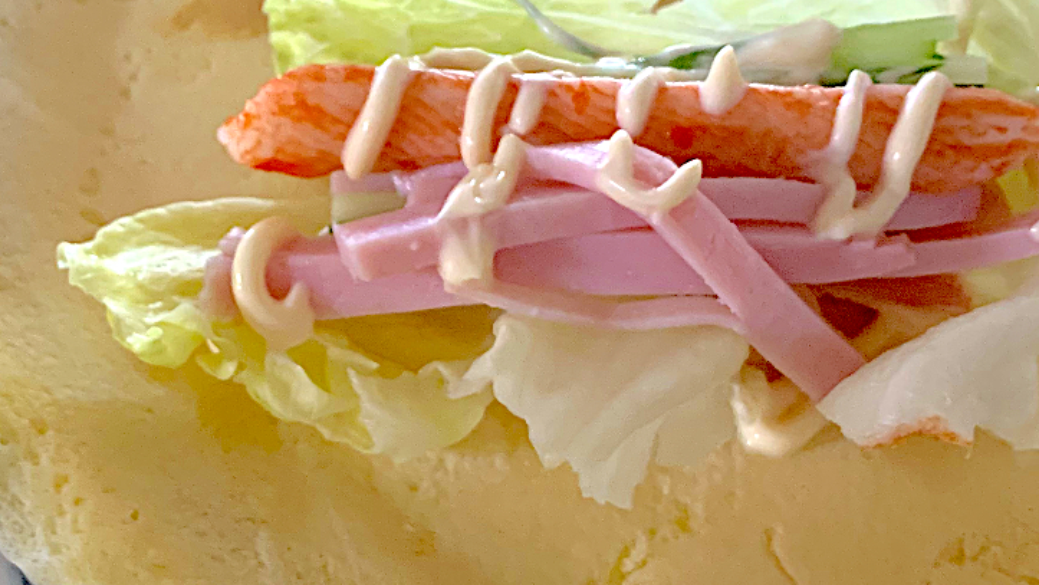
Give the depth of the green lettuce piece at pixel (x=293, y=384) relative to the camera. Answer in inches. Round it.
9 in
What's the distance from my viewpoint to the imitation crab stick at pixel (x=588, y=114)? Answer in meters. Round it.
0.23 m
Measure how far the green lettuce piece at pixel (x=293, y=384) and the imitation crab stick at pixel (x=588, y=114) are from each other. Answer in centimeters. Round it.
4 cm
